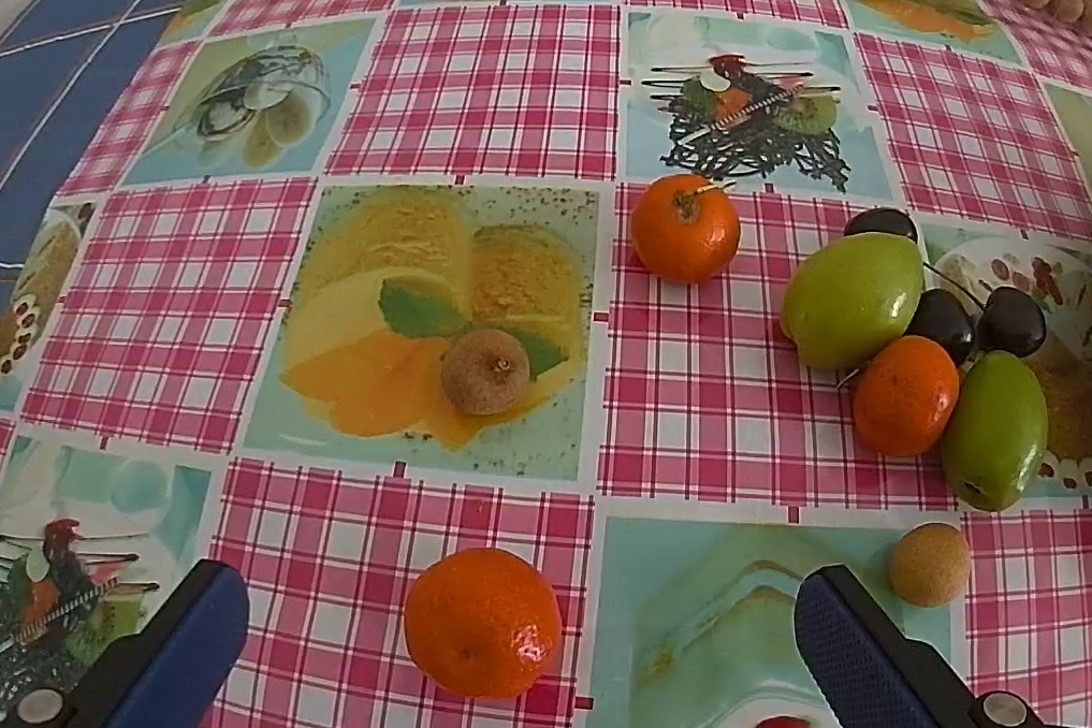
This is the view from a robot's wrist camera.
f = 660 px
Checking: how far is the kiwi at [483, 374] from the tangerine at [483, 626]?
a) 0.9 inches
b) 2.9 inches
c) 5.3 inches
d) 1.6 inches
b
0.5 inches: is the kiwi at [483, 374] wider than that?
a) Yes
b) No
a
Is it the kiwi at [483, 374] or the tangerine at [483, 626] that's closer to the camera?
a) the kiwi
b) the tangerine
b
